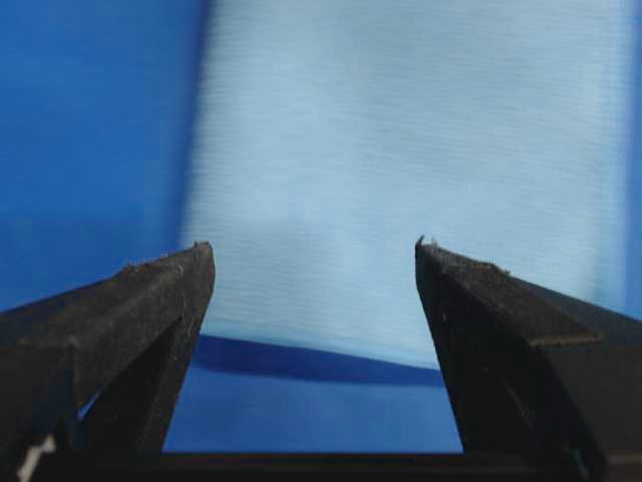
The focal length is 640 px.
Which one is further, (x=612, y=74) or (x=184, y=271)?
(x=612, y=74)

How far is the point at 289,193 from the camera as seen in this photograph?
0.244 meters

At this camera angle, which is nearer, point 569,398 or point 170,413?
point 569,398

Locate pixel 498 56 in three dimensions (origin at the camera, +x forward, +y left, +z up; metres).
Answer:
(0.252, -0.075, 0.071)

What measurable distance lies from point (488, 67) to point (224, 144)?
0.355 ft

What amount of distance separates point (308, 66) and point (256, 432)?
0.463ft

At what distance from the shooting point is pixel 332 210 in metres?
0.243

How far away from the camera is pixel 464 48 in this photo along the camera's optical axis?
25.3cm

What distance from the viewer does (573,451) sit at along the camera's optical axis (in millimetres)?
84

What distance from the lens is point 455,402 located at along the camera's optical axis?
0.440 feet

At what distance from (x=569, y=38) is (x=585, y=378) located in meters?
0.204

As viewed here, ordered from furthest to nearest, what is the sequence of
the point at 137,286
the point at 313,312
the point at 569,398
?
the point at 313,312, the point at 137,286, the point at 569,398

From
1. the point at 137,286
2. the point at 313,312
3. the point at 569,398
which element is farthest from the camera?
the point at 313,312

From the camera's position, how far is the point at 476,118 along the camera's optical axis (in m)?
0.249

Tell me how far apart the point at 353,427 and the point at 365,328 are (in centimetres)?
3.6

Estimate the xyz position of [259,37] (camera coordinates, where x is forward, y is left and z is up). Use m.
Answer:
(0.253, 0.020, 0.079)

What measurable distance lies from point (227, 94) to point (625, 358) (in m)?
0.193

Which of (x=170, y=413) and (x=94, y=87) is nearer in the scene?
(x=170, y=413)

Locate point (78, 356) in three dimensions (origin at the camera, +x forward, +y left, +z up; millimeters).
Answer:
(91, 33, -17)

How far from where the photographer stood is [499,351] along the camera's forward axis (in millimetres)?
108

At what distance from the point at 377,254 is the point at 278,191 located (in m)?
0.045

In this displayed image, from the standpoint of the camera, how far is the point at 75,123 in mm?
253

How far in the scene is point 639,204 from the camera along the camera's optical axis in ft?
0.803
